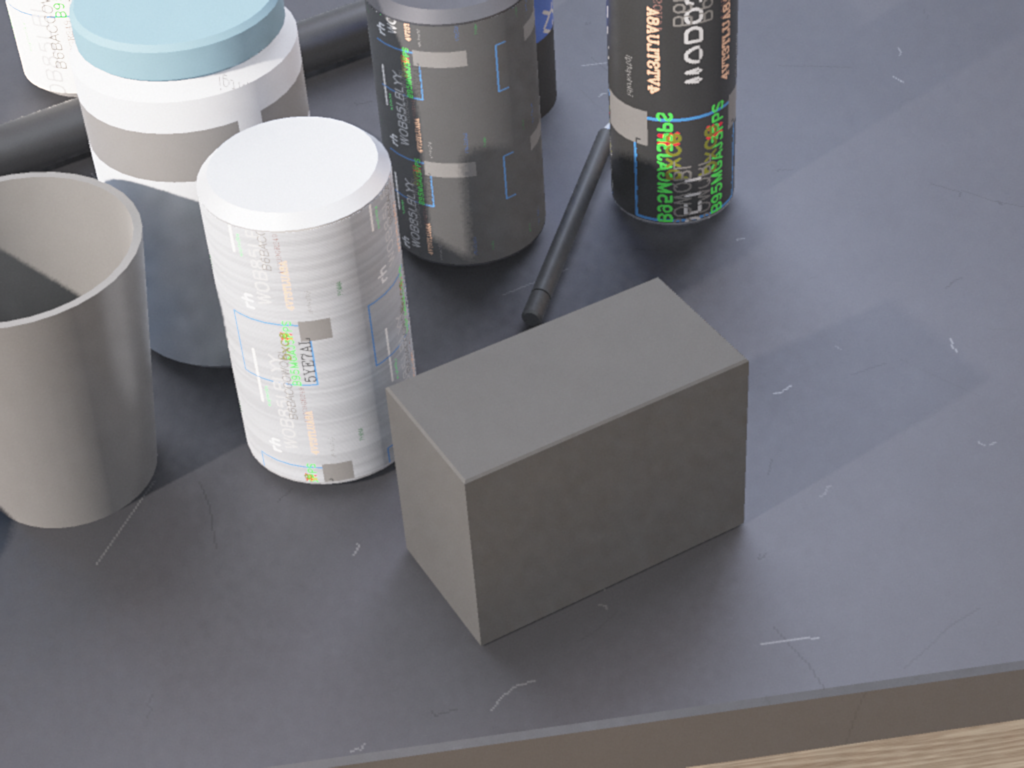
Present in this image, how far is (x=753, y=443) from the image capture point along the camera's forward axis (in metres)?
0.696

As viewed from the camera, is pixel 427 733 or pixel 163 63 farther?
pixel 163 63

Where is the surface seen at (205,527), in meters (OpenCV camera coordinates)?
(-0.111, 0.052, 0.679)

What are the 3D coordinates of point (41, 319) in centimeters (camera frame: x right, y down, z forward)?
(-15.2, -2.1, 60.8)

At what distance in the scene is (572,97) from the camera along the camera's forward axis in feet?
2.902

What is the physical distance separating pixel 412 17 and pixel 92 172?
0.716 feet

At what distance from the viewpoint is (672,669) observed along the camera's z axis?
0.616 meters

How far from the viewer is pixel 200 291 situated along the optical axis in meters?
0.715

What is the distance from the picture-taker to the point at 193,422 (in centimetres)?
72.3

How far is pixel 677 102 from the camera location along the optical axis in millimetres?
757

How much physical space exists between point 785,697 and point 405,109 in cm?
28.1

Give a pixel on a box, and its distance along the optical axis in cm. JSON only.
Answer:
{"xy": [570, 456], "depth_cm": 59.7}

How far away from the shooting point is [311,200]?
24.33 inches

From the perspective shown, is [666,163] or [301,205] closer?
[301,205]

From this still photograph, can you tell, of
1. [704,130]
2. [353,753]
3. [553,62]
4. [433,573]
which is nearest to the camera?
[353,753]

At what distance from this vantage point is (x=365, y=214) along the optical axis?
623mm

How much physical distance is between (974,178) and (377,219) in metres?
0.310

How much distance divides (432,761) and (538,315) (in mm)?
214
